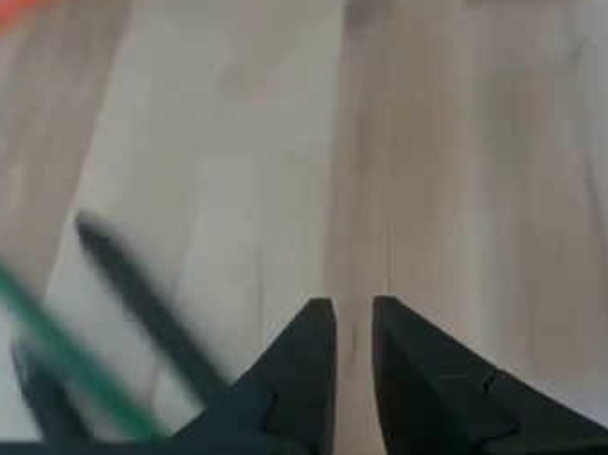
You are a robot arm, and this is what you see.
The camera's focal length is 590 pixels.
To centre the green pencil at (69,358), which direction would be counterproductive to pan, right or left?
=> right
Swiping the long black pen at (112,261) away from the gripper: left or right, from the camera's view?
=> left
